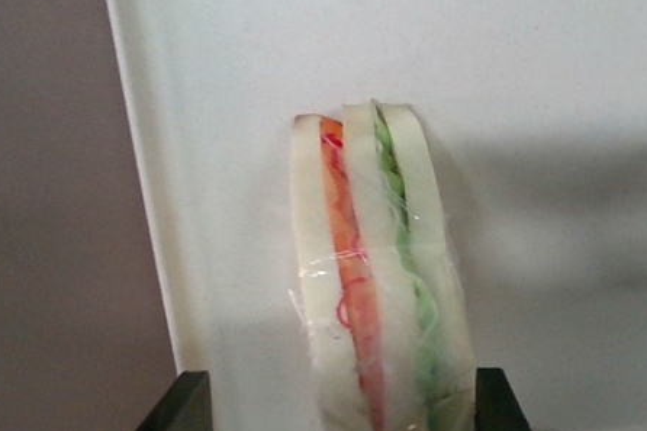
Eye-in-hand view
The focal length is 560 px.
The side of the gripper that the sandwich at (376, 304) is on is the right.
